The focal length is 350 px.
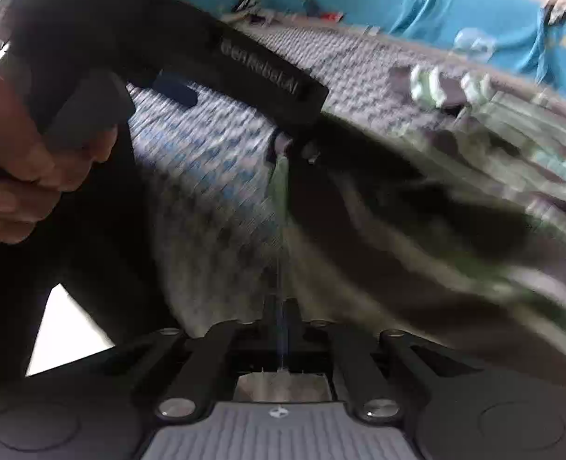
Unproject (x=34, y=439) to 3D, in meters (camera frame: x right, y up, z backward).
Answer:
(-0.042, -0.036, -0.039)

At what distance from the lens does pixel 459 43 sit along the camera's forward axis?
505mm

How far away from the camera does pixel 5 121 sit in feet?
0.301

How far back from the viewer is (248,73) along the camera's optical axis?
0.119m

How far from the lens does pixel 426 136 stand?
0.876 ft

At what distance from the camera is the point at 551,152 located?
0.957ft

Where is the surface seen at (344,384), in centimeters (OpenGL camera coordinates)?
(1.2, -3.1, -6.5)

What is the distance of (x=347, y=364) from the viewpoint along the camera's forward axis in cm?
7.3

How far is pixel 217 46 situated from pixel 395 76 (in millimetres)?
388

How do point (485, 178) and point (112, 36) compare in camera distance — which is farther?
point (485, 178)

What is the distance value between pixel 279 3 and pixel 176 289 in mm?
768

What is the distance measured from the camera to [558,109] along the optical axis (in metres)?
0.354

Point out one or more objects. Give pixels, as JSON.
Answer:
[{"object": "shirt", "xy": [462, 227]}]

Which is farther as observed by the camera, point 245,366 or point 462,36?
point 462,36

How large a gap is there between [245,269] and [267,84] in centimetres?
12.5

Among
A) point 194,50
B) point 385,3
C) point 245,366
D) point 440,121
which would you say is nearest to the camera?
point 245,366

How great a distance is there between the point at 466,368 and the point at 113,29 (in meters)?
0.151

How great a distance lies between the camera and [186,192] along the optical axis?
26.6 cm
